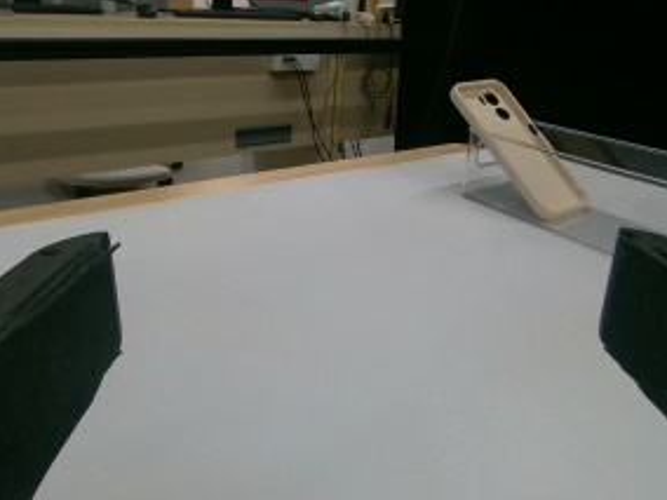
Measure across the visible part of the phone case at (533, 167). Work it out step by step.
Physical span ≈ 17.0 cm
Opposite edges: (470, 83), (568, 215)
Span in pixels = √((568 − 470)² + (215 − 83)²) = 164 px
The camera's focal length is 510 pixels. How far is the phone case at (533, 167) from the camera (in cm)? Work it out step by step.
Distance from the camera = focal length × physical span ÷ span in pixels = 510 × 17.0 ÷ 164 = 52.9 cm
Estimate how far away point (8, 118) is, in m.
1.309
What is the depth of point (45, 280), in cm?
7.1
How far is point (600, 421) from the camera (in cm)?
24.3
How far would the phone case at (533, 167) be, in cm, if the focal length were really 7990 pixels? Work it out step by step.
Distance from the camera = focal length × physical span ÷ span in pixels = 7990 × 17.0 ÷ 164 = 828.2 cm
